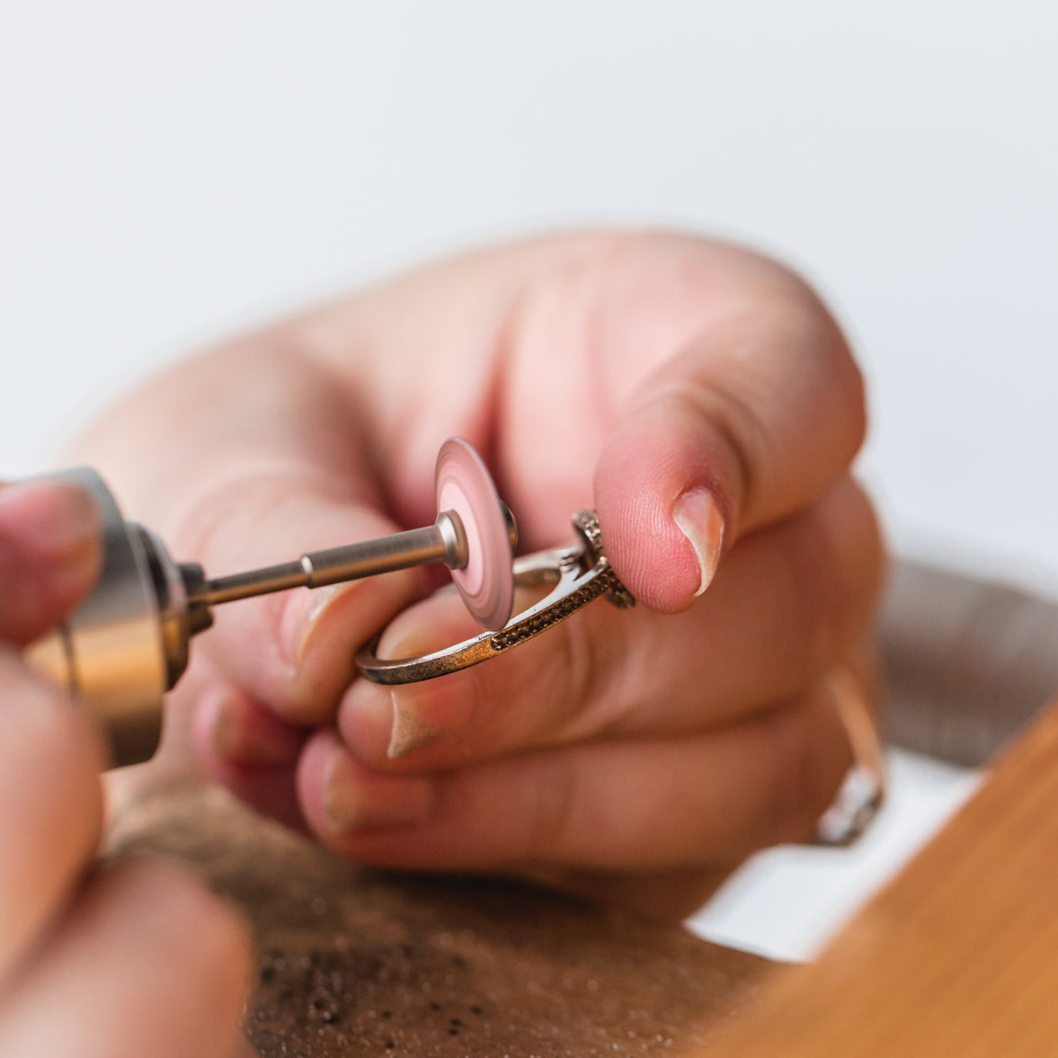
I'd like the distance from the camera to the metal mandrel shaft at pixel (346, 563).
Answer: In camera coordinates, the metal mandrel shaft at pixel (346, 563) has a depth of 19.7 centimetres.
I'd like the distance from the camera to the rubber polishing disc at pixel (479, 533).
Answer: In camera coordinates, the rubber polishing disc at pixel (479, 533) has a depth of 20.3 centimetres.
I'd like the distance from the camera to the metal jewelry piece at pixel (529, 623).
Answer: In camera coordinates, the metal jewelry piece at pixel (529, 623) has a depth of 21.9 centimetres.
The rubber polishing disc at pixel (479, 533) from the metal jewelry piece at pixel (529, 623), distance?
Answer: distance from the rubber polishing disc at pixel (479, 533) to the metal jewelry piece at pixel (529, 623) is roughly 2.1 centimetres
